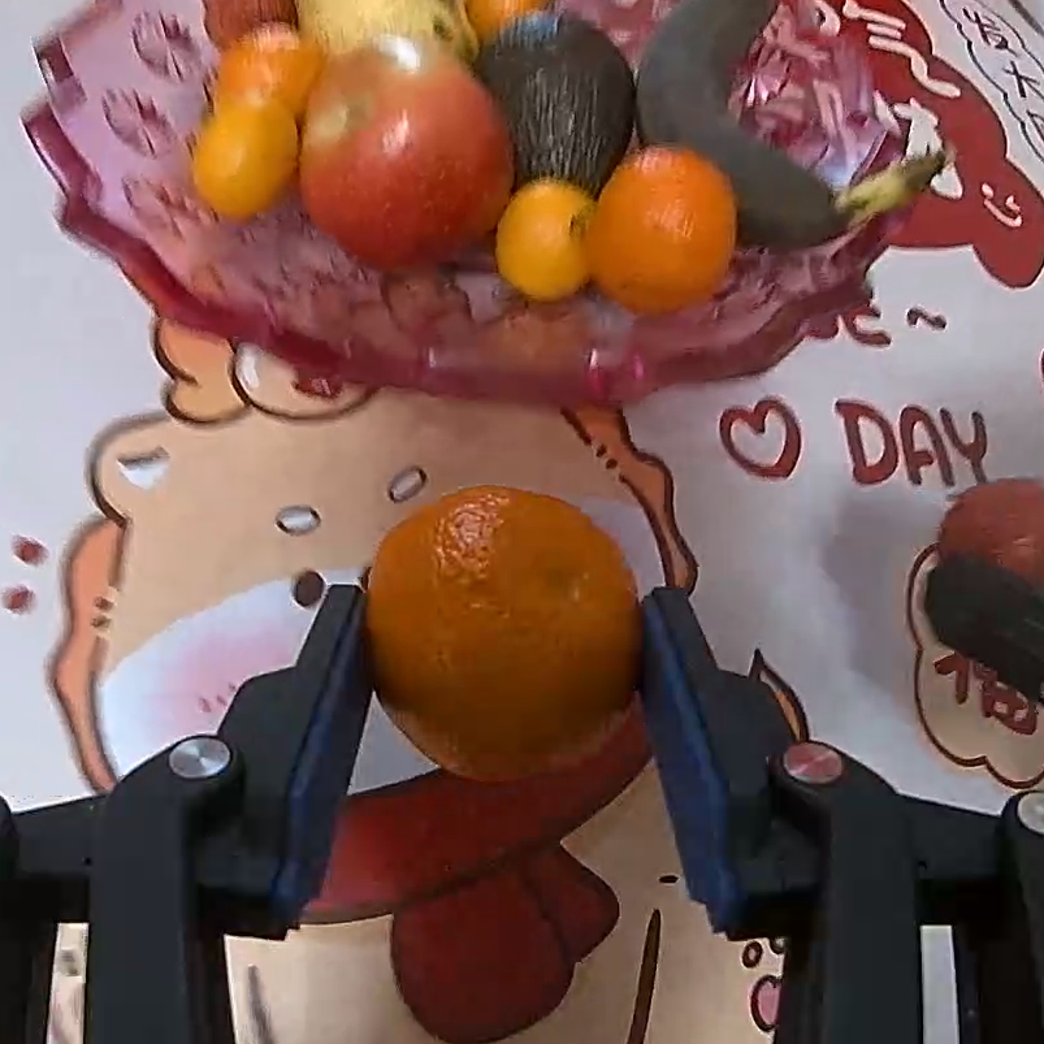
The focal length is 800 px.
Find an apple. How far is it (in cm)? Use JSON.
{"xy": [407, 151], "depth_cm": 20.6}
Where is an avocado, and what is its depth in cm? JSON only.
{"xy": [559, 81], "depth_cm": 24.1}
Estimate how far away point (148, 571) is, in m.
0.199
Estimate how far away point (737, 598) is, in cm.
21.9
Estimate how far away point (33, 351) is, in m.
0.226
